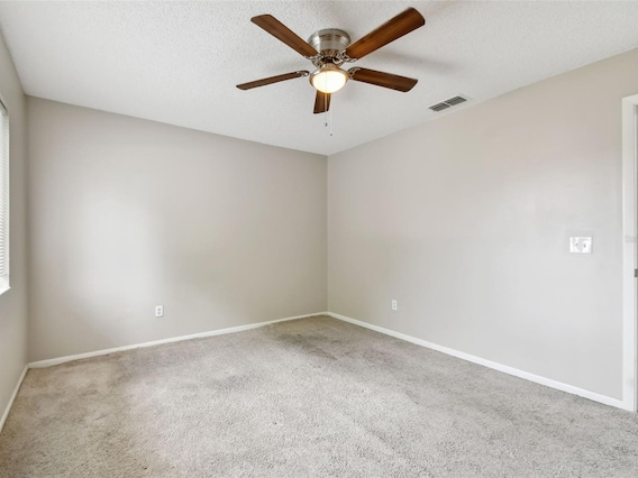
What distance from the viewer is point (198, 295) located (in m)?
3.71

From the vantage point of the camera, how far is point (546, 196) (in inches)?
105

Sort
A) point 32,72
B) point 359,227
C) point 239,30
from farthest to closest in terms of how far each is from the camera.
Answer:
point 359,227
point 32,72
point 239,30

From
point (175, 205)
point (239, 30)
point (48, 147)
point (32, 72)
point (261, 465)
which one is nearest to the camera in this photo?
point (261, 465)

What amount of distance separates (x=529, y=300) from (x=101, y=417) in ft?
10.9

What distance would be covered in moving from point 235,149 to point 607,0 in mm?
3427

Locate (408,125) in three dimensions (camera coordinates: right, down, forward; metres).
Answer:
(0.99, -1.28, 3.63)

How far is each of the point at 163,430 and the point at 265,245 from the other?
8.61 ft

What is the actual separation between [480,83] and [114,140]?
3466 mm

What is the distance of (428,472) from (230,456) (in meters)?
1.03

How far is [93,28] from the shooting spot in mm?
1910

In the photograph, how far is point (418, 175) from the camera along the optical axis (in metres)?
3.62

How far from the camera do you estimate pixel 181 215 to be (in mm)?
3592

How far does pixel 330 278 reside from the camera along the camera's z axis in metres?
4.88

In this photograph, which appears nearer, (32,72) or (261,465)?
(261,465)

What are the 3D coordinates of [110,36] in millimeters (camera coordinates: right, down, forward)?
(-1333, -1294, 1984)

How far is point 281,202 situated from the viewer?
444cm

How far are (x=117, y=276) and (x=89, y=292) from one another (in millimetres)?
277

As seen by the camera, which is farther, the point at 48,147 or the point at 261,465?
the point at 48,147

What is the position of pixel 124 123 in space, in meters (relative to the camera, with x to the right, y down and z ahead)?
(-2.03, -1.20, 3.24)

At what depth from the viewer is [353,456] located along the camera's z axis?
5.71 feet

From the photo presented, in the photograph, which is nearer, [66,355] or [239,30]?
[239,30]

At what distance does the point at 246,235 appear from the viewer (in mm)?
4119
